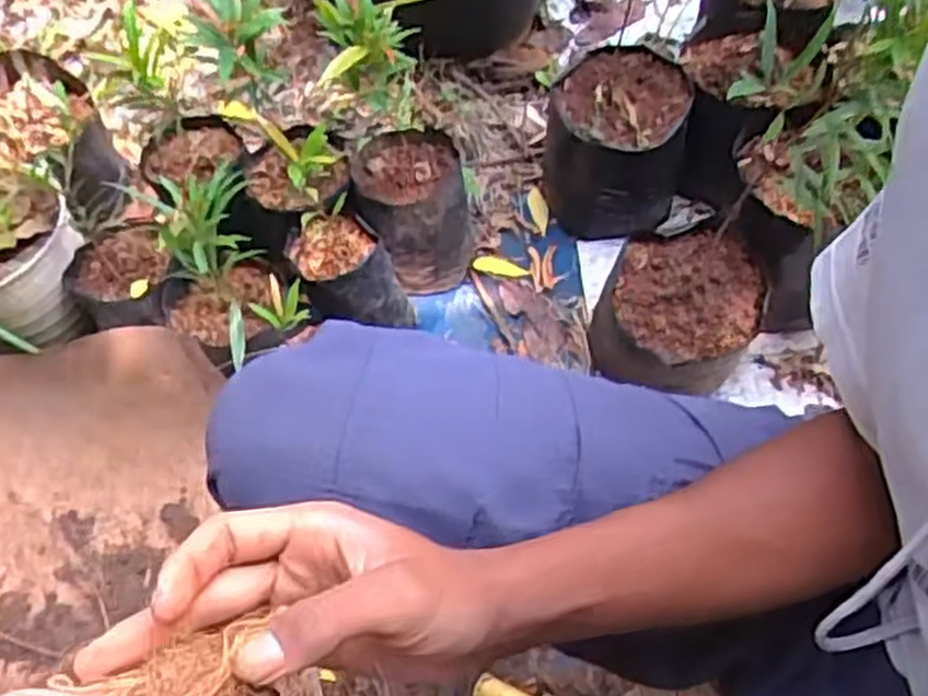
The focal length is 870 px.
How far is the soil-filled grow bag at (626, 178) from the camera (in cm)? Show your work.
Endpoints: (618, 45), (618, 237)
Physical size ≈ 21.6 cm
Size in pixels = 237 - 45 = 192 px
Distance from the camera = focal length · physical size / size in pixels = 870 · 21.6 / 192 = 97.9 cm
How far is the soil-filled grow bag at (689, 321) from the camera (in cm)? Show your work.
Endpoints: (592, 312), (762, 312)
Physical size ≈ 17.1 cm
Size in pixels = 762 - 592 = 170 px
Distance from the camera = focal length · physical size / size in pixels = 870 · 17.1 / 170 = 87.5 cm
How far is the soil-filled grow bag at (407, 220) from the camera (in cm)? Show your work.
Endpoints: (412, 129), (412, 295)
Physical size ≈ 18.3 cm
Size in pixels = 295 - 129 = 166 px
Distance from the camera = focal length · physical size / size in pixels = 870 · 18.3 / 166 = 95.9 cm
